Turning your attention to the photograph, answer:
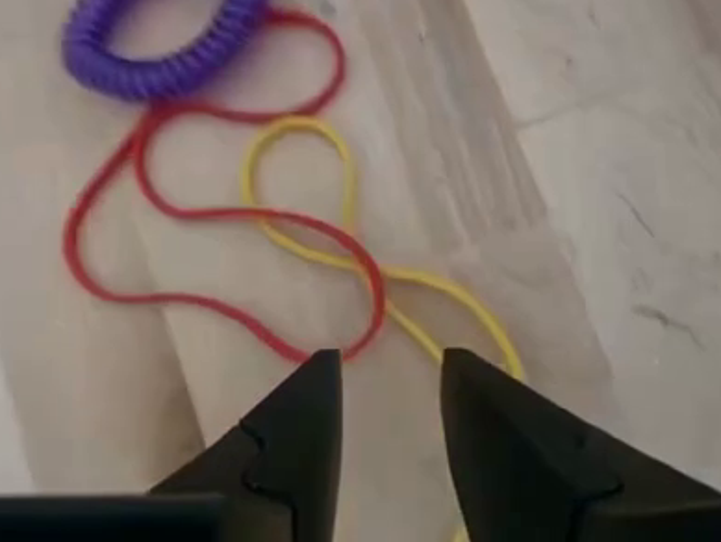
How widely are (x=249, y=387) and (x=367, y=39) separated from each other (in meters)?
0.085

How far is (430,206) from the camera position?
13.6 cm

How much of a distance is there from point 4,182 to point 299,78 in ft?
0.261

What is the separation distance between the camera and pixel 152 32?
14.5 cm

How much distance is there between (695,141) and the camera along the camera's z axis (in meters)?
0.131

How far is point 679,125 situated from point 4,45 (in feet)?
0.534

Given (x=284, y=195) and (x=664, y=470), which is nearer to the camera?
(x=664, y=470)

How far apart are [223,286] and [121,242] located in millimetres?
28

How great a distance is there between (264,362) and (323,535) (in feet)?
0.210

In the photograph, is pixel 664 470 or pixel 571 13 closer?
pixel 664 470

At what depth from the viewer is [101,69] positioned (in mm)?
138

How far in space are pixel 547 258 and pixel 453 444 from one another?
0.054 m

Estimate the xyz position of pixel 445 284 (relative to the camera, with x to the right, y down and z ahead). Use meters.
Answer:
(0.019, 0.003, 0.134)

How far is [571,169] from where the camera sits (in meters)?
0.133

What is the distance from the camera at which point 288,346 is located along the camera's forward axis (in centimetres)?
13.6

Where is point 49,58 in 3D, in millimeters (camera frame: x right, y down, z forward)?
(-79, -54, 147)

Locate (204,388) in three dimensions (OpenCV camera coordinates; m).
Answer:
(-0.037, 0.028, 0.139)

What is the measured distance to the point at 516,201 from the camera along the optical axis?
0.440 ft

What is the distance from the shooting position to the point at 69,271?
5.67 inches

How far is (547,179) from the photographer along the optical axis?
134 mm

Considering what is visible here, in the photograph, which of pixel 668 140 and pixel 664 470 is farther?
pixel 668 140
